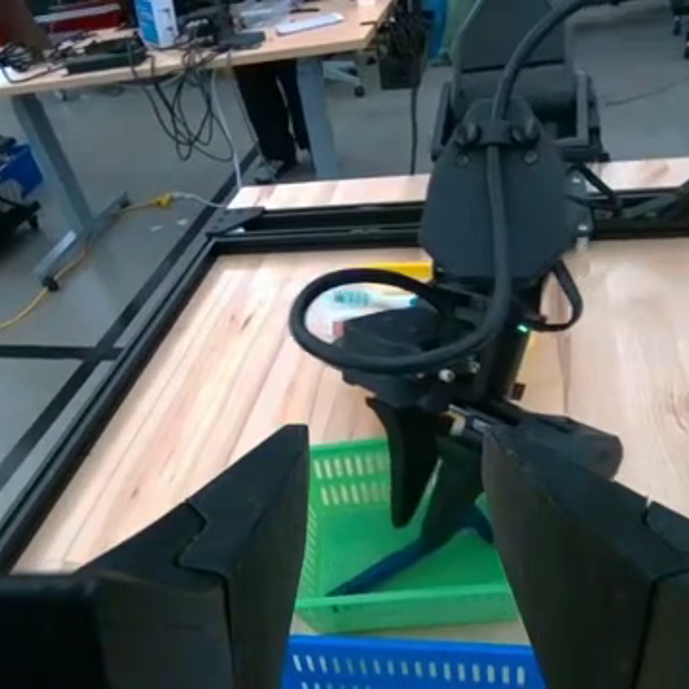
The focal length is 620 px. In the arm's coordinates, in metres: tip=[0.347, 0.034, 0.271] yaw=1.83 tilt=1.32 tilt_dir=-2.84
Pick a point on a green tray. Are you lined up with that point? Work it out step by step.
Green tray: pixel (450, 592)
Spot straight below the gripper: below the picture
Gap right in the picture ≈ 0.011 m
Gap up in the picture ≈ 0.116 m
Picture right, in the arm's axes = (cos(yaw), sin(yaw)) = (cos(1.83), sin(1.83)) = (-0.256, 0.967)
Picture up, in the arm's axes = (-sin(yaw), cos(yaw)) = (-0.967, -0.256)
Move = gap right × picture right + gap up × picture up = 0.011 × (-0.256, 0.967) + 0.116 × (-0.967, -0.256) = (-0.115, -0.019) m
Goal = tip + move = (0.347, 0.034) + (-0.115, -0.019) = (0.232, 0.015) m
Length of the move = √((-0.115)² + (-0.019)²) = 0.117 m
Lined up (within 0.02 m)? 0.117 ≥ 0.02, so no
